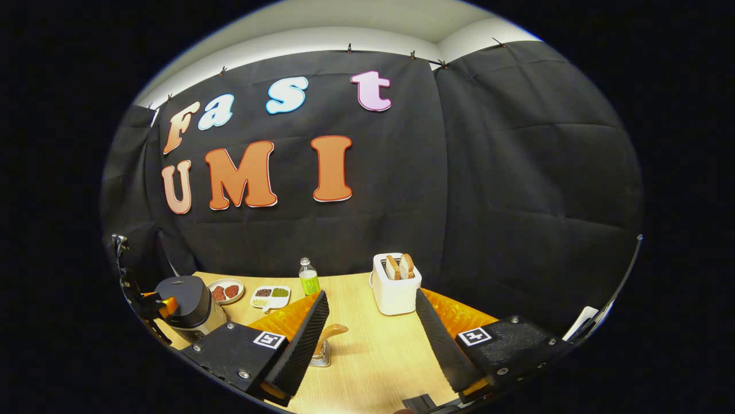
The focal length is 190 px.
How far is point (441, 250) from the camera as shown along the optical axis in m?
0.879

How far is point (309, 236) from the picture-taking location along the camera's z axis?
0.758 meters

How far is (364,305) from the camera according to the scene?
55.9 cm

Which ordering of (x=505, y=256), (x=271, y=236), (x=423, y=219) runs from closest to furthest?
(x=505, y=256) < (x=271, y=236) < (x=423, y=219)

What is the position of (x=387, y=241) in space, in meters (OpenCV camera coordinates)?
(0.091, 0.151, 0.823)

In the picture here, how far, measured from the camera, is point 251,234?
0.702 metres

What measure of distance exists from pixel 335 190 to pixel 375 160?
0.726 ft

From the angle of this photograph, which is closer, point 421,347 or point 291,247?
point 421,347

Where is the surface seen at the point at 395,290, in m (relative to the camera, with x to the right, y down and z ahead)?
(0.077, 0.245, 0.460)

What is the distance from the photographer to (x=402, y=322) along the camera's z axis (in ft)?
1.497

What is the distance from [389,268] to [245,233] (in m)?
0.648

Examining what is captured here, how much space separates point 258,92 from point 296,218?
0.728 meters

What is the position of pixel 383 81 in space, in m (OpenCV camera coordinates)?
(0.076, -0.726, 0.689)

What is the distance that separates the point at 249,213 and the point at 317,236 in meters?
0.331

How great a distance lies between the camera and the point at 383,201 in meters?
0.788

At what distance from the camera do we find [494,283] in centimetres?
56.9

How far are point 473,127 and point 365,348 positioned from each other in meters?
1.004

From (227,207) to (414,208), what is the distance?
0.862 metres

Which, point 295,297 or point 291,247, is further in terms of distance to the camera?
point 291,247

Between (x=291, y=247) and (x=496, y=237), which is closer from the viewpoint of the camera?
(x=496, y=237)

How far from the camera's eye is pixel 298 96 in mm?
631

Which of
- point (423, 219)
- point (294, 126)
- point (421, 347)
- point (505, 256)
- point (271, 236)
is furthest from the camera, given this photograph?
point (423, 219)

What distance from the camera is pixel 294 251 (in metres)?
0.756
